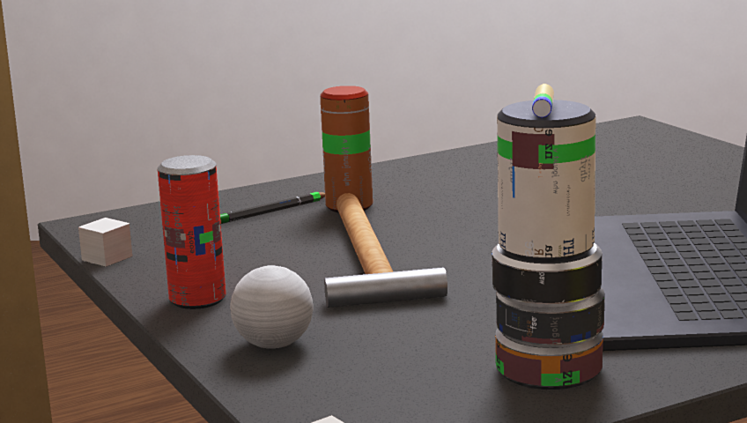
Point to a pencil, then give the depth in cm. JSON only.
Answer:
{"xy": [270, 207], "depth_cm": 153.1}

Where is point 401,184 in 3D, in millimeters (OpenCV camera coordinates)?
(33, -32, 1621)

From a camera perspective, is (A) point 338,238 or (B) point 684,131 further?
(B) point 684,131

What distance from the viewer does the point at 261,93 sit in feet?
13.483

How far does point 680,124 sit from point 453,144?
655mm

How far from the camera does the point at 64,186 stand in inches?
169.97

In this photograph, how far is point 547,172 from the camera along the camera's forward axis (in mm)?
1015

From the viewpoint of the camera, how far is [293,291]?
114.1cm

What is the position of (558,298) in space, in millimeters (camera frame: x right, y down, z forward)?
(139, 66, 1040)

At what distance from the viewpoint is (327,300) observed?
1250mm

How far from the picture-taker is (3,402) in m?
2.457

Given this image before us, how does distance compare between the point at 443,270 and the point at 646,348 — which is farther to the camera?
the point at 443,270

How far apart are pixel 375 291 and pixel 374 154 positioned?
9.412 feet

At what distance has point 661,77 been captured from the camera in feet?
12.743

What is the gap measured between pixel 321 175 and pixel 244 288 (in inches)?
21.24

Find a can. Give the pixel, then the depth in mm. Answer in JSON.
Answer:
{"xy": [346, 144], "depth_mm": 1494}

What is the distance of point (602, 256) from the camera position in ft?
4.331

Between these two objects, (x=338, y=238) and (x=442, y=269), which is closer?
(x=442, y=269)

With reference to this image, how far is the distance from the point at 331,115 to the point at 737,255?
0.455m
